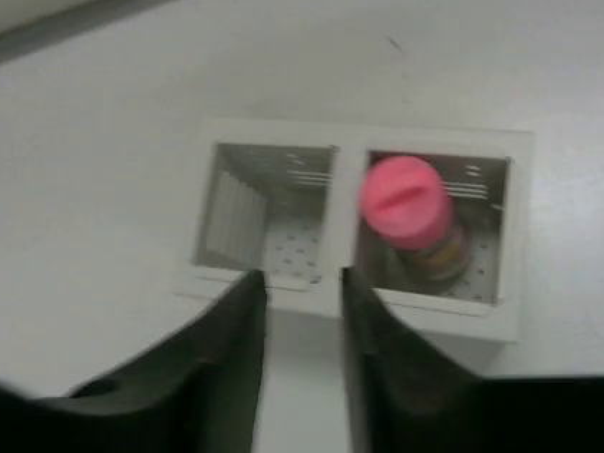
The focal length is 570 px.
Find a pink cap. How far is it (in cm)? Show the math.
Pixel: (405, 205)
Edge pixels: (372, 168), (441, 237)
Apparent size = sqrt((441 - 372)**2 + (237 - 168)**2) = 98 px
Actual size ~ 4.7 cm
Depth = focal length * actual size / apparent size = 570 * 4.7 / 98 = 27.3 cm
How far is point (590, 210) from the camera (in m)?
0.392
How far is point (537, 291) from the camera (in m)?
0.388
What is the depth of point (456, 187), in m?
0.321
